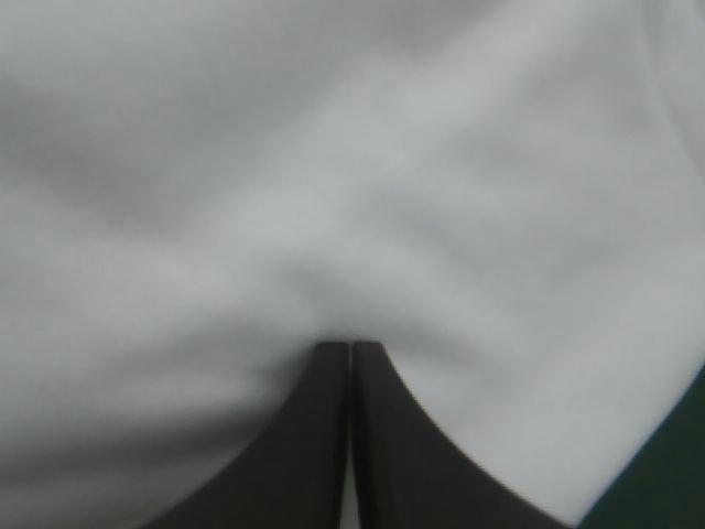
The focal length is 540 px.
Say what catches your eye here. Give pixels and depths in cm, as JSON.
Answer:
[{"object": "cloth", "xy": [332, 165], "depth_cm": 11.6}]

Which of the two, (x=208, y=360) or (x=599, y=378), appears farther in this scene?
(x=599, y=378)

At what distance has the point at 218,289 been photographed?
0.105 meters

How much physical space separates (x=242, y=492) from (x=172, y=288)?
0.047 metres

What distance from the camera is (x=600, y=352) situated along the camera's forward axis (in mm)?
154

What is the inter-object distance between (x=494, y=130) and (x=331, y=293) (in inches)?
2.28

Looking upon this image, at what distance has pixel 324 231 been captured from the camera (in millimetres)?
115

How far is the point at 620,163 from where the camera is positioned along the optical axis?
0.155 meters

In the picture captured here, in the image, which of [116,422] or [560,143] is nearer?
[116,422]

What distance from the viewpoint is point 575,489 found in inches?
6.01

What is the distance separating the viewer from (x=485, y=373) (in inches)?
5.39

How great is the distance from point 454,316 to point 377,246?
28 millimetres

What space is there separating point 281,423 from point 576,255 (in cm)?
10.0

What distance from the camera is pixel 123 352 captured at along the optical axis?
9.9 centimetres

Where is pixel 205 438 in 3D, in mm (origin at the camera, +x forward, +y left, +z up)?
(107, 28, -39)

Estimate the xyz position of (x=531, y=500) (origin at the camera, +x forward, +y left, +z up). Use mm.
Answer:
(145, -48, -70)

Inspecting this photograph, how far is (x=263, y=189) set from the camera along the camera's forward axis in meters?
0.110
